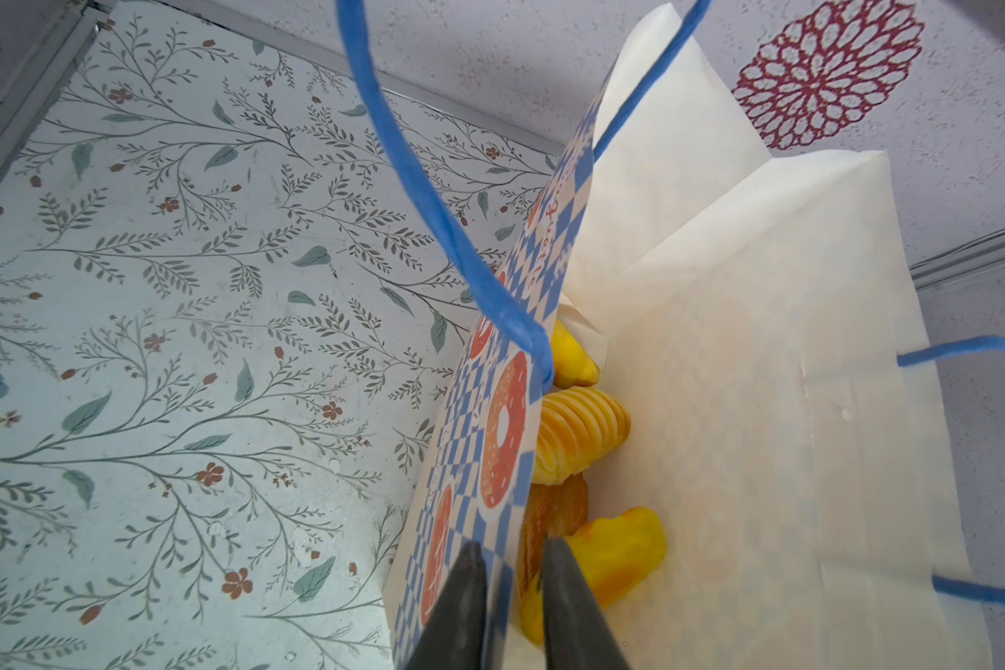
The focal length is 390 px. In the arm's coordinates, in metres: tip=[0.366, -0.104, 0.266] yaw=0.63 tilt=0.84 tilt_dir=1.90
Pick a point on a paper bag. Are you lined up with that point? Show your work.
Paper bag: at (737, 281)
Going straight down, the gripper lands at: (516, 564)
Offset right in the image ≈ 0.167 m
Offset up in the image ≈ 0.128 m
Image right, in the arm's axes = (cos(yaw), sin(yaw)) = (cos(0.63), sin(0.63)) = (0.808, 0.589)
Image up, in the arm's axes = (-sin(yaw), cos(yaw)) = (-0.589, 0.808)
Move = offset right * image right + offset up * image up = 0.167 * (0.808, 0.589) + 0.128 * (-0.589, 0.808) = (0.060, 0.202) m
Goal = tip + move = (0.366, -0.104) + (0.060, 0.202) = (0.426, 0.098) m
Length of the move = sqrt(0.060^2 + 0.202^2) = 0.211 m
Lined up (within 0.02 m)? 0.211 >= 0.02, so no
